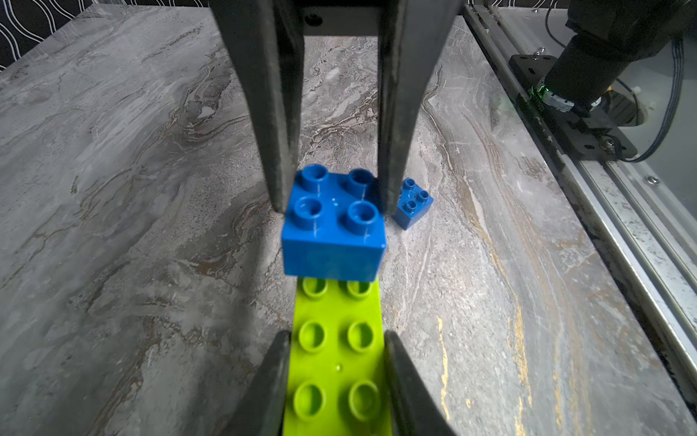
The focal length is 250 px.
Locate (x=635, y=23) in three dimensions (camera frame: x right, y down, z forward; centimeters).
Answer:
(26.3, -16.7, 23.1)

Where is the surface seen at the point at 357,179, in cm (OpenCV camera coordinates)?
(0.3, -1.5, 10.0)

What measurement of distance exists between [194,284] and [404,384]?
0.188m

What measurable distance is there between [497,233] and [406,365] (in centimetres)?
20.2

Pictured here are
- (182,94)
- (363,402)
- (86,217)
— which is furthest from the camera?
(182,94)

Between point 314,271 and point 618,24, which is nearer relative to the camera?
point 314,271

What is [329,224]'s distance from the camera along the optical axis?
0.282ft

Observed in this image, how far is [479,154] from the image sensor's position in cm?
29.1

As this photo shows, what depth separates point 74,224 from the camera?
8.58 inches

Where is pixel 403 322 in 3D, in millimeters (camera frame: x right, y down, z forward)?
(41, 72, 194)

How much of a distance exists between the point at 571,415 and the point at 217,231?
0.937 ft

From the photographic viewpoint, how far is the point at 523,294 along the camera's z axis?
0.690ft

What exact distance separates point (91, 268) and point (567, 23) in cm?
52.8

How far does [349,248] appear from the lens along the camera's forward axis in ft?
0.271

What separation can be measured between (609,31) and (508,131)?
0.374ft

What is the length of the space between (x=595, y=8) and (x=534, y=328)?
296mm

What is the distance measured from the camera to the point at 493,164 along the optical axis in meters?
0.283

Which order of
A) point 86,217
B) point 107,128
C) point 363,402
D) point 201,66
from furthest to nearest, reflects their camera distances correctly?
point 201,66 > point 107,128 > point 86,217 > point 363,402

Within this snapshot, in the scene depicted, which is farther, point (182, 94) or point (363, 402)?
point (182, 94)

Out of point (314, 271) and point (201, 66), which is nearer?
point (314, 271)

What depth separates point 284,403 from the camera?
0.250ft

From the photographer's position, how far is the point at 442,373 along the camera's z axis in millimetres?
179

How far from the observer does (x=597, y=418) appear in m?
0.173
